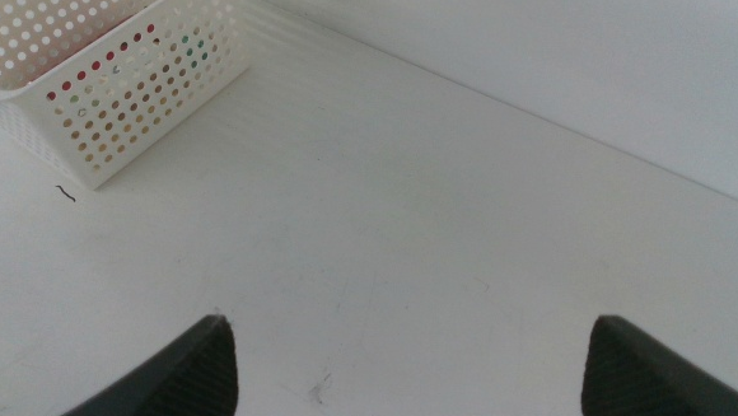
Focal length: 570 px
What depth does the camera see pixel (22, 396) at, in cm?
46.1 centimetres

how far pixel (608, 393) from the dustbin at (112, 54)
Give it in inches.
20.5 inches

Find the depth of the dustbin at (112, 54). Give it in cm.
51.7 centimetres

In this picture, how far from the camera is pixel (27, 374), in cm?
47.1 centimetres

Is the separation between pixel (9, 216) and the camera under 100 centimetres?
yes

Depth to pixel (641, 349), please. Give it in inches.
3.9 inches

